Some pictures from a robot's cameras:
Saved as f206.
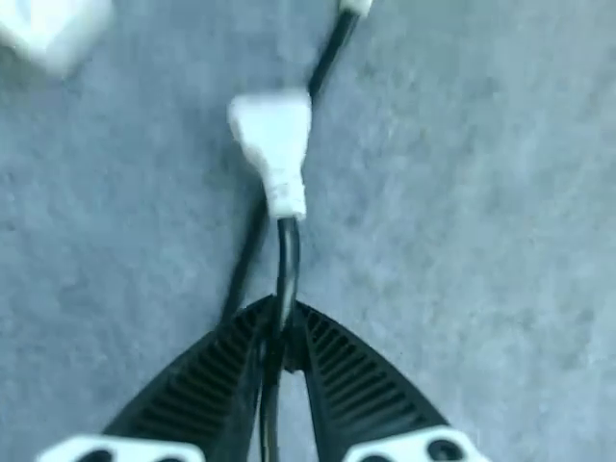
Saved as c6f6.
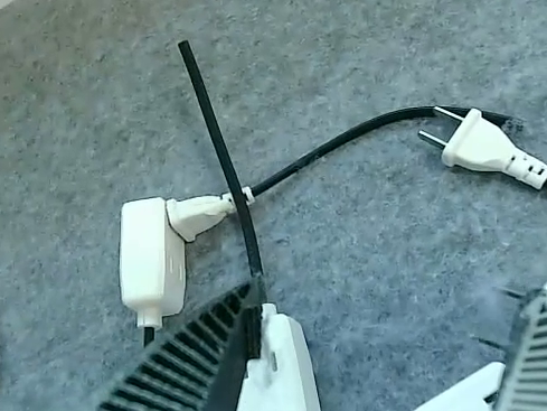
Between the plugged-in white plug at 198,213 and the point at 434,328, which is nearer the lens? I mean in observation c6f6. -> the point at 434,328
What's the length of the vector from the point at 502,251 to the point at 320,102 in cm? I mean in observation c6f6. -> about 13.0 cm
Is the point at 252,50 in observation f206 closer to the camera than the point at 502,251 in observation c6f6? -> yes
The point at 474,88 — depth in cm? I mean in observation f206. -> about 14.9 cm
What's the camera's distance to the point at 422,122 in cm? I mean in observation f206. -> about 14.7 cm
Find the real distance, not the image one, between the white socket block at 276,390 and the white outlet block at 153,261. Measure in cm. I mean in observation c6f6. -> about 8.6 cm
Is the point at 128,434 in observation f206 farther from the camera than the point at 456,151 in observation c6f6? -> no
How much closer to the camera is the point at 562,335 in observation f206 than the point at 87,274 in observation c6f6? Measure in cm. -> 13.1 cm
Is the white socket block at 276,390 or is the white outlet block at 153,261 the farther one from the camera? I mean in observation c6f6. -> the white outlet block
